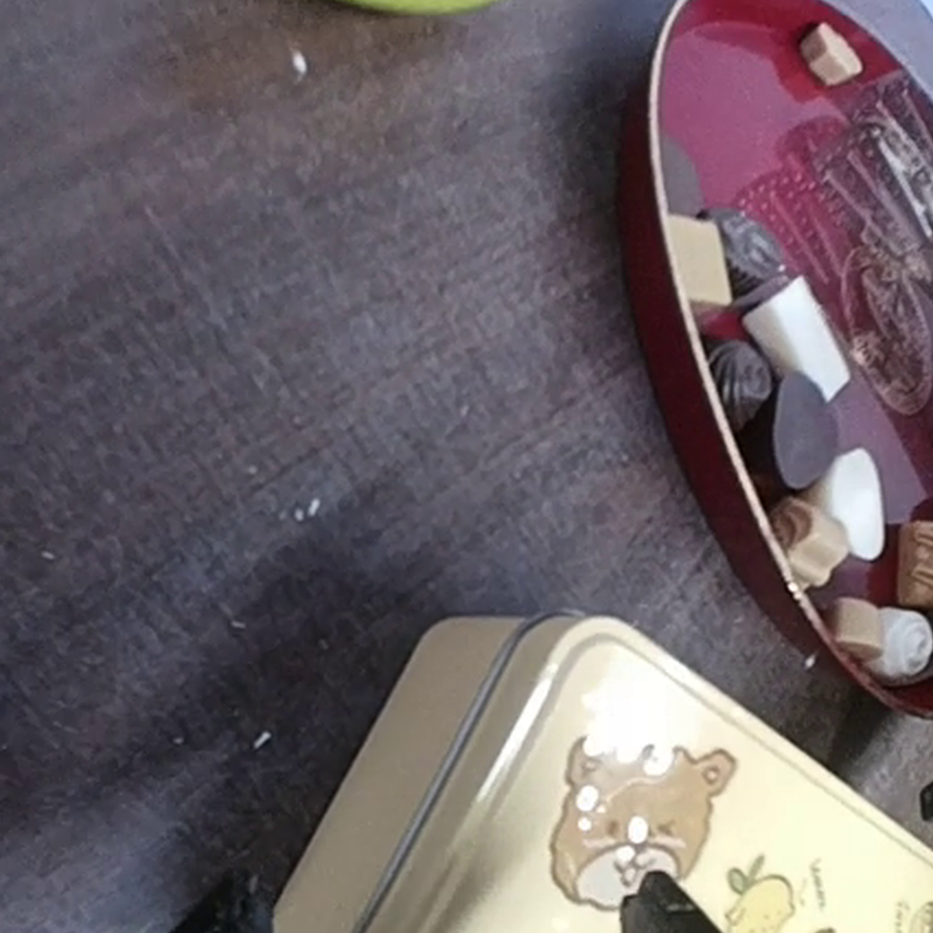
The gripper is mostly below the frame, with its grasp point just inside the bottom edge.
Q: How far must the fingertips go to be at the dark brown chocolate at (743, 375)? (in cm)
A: about 15.2 cm
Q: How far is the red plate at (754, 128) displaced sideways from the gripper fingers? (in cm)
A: 11.3 cm to the right
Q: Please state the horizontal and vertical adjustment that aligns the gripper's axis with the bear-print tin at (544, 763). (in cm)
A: 1.5 cm to the right and 0.8 cm up
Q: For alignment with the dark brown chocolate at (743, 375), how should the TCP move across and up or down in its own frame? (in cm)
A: 7.9 cm to the right and 4.9 cm up
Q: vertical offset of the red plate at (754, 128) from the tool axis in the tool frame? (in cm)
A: 12.7 cm up
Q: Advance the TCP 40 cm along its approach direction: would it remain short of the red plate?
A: no
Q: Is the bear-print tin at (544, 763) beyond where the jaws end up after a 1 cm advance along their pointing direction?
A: yes
